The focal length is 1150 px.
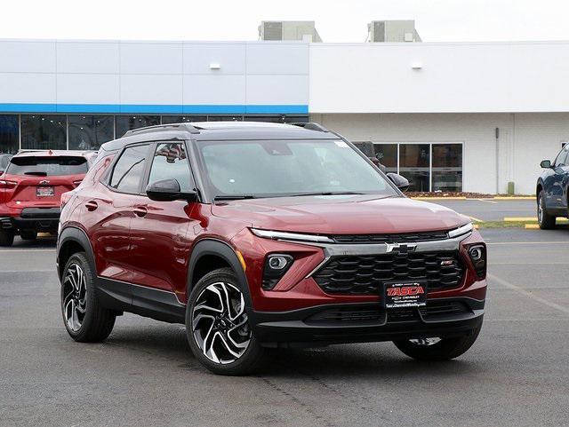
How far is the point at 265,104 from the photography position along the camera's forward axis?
144ft

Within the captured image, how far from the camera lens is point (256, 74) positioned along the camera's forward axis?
43875 millimetres

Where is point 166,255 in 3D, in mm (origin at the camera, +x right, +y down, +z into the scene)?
(-862, 306, 8445)

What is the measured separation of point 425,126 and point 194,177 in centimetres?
3718

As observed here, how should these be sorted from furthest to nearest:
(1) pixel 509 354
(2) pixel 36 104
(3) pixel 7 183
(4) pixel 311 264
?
(2) pixel 36 104 > (3) pixel 7 183 > (1) pixel 509 354 > (4) pixel 311 264

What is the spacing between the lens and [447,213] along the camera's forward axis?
796 cm

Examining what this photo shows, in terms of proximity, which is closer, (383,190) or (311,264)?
(311,264)

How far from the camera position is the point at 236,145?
8.84m

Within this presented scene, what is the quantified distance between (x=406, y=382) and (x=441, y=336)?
0.40 m

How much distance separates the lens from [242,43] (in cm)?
4388

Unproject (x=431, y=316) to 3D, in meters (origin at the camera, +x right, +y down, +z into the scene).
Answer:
(0.97, 0.68, 7.62)

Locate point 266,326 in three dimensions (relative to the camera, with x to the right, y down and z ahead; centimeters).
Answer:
(-12, 72, 738)

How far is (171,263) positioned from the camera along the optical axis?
838 cm

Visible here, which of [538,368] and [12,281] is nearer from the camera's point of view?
[538,368]

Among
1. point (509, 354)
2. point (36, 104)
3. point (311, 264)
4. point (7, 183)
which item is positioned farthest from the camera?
point (36, 104)

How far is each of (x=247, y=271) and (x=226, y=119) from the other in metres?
37.6

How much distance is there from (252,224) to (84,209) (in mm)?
2684

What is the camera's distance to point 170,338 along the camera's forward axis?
9.82m

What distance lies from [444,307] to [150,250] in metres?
2.31

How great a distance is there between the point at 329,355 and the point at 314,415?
7.32 ft

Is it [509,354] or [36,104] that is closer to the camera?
[509,354]

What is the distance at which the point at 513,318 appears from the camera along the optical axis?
10945mm

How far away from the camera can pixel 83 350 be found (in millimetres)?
9266
